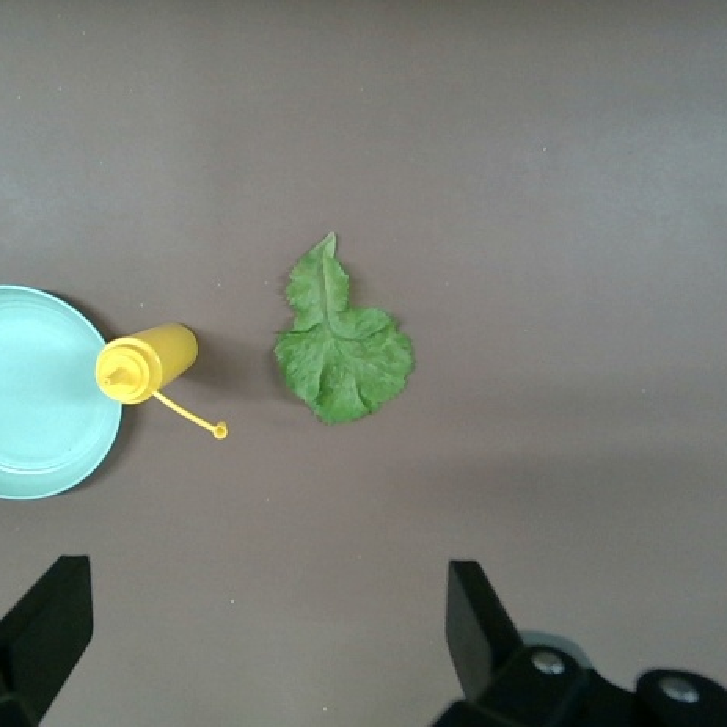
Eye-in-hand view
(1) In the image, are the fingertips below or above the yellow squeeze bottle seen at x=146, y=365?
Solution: below
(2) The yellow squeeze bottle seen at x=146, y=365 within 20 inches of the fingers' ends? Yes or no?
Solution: yes
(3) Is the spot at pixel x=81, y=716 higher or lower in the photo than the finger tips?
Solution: lower
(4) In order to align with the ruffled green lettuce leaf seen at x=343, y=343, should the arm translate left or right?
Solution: right
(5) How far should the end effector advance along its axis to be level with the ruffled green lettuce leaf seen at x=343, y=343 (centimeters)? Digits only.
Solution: 39.5
